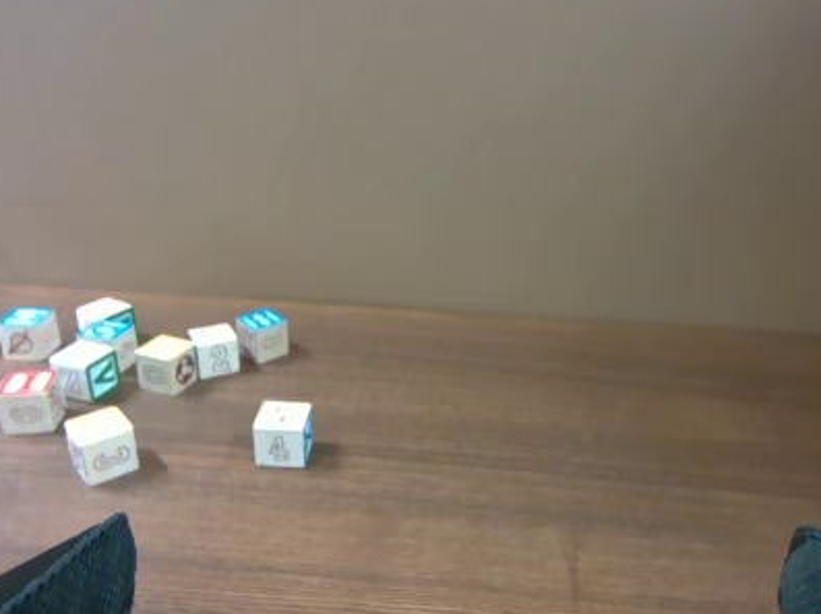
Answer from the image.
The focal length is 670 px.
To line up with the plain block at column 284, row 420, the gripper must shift left.
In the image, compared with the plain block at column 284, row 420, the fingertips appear lower.
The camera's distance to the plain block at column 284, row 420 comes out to 16 inches.
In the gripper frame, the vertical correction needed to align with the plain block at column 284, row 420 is 6 inches down.
